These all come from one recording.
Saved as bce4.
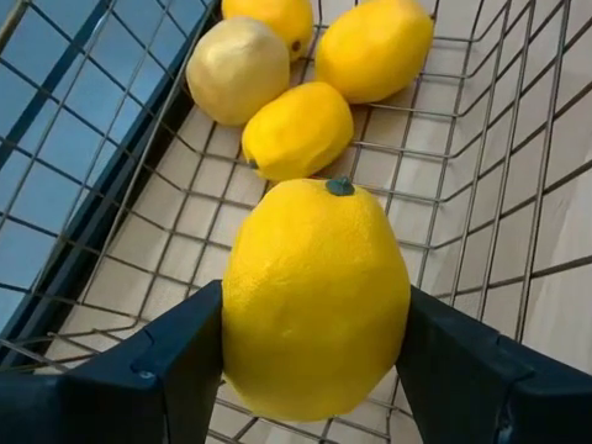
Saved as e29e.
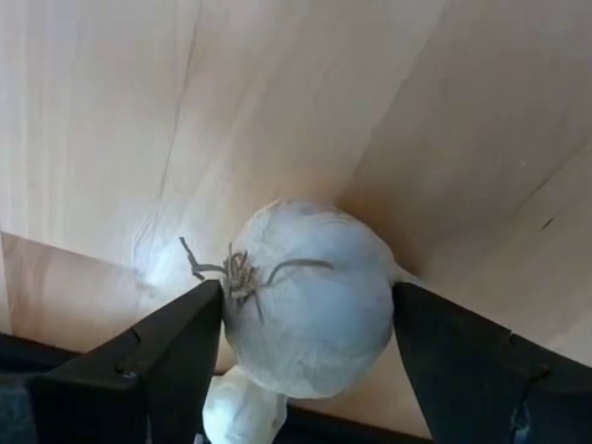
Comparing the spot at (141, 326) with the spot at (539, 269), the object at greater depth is the spot at (539, 269).
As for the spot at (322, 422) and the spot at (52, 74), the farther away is the spot at (322, 422).
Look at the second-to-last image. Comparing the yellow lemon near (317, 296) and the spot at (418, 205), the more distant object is the spot at (418, 205).
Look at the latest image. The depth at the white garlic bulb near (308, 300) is 9.1 centimeters.
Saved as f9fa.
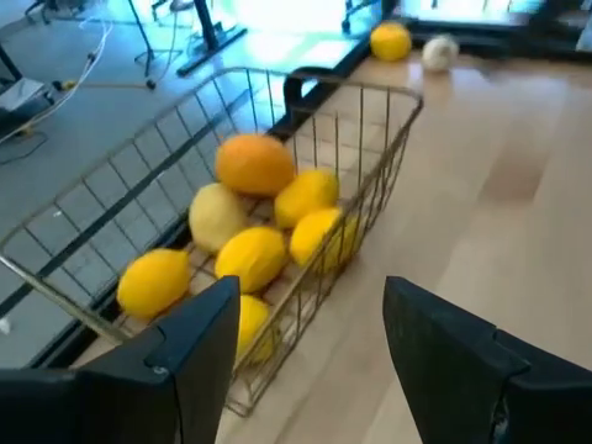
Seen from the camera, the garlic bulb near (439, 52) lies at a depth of 57.4 centimeters.
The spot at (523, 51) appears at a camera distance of 57.8 centimeters.
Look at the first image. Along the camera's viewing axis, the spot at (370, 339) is 8.7 centimeters out.
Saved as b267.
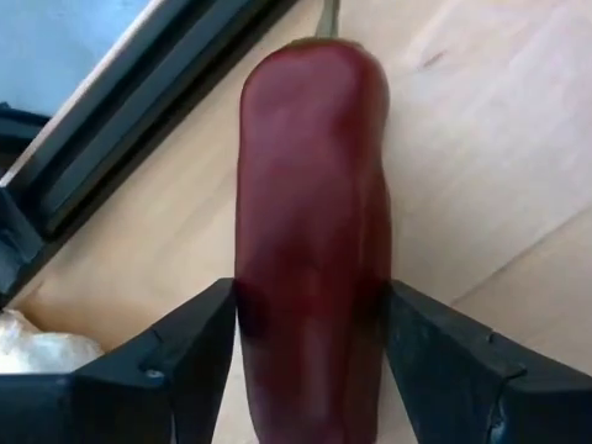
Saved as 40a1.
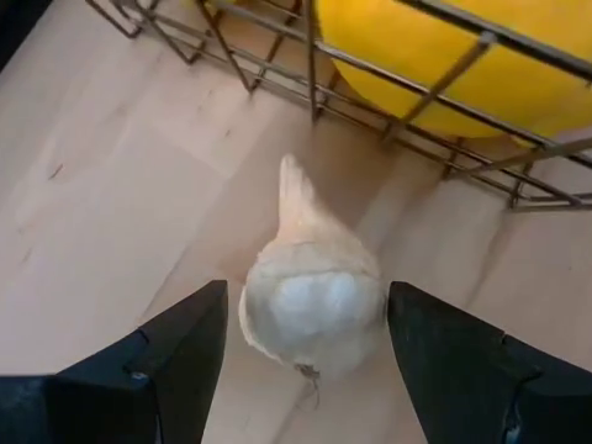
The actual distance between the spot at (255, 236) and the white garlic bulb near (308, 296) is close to 4.3 centimeters.
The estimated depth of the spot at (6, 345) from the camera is 13.4 centimeters.
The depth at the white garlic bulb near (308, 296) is 10.5 centimeters.
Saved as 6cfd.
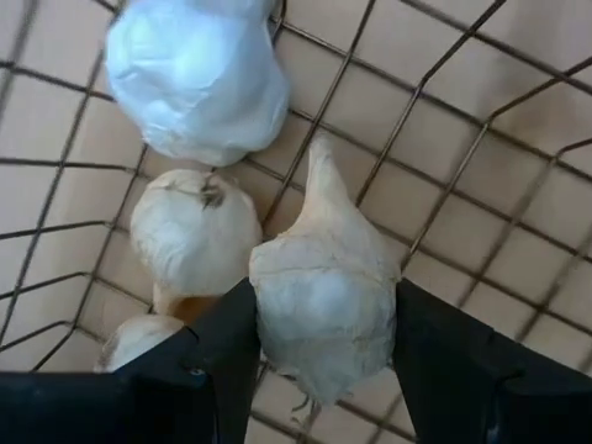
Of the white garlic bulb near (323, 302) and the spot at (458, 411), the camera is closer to the spot at (458, 411).
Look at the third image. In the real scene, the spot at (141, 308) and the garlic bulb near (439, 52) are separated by 51.9 centimeters, point to point.
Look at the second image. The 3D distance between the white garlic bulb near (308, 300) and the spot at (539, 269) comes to 8.0 centimeters.
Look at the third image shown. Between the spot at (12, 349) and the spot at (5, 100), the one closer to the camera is the spot at (12, 349).
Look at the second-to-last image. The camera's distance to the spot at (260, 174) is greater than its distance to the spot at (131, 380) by 9.0 centimeters.
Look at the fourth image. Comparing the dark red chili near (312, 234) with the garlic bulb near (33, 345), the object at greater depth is the garlic bulb.
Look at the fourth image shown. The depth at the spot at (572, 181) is 10.8 centimeters.
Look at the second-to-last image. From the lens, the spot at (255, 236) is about 14.1 centimeters away.
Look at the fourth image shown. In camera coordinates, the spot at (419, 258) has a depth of 11.8 centimeters.
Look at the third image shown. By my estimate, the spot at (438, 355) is 7.7 centimeters from the camera.
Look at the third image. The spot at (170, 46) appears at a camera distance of 314.7 centimeters.
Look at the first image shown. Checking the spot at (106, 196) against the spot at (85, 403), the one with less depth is the spot at (85, 403).
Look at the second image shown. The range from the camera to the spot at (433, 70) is 8.9 centimeters.
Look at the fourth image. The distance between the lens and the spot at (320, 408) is 10.2 centimeters.
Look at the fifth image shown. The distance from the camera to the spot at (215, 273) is 13.9 centimeters.
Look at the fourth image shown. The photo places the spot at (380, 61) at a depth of 11.7 centimeters.
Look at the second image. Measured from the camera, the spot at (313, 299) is 9.1 centimeters away.
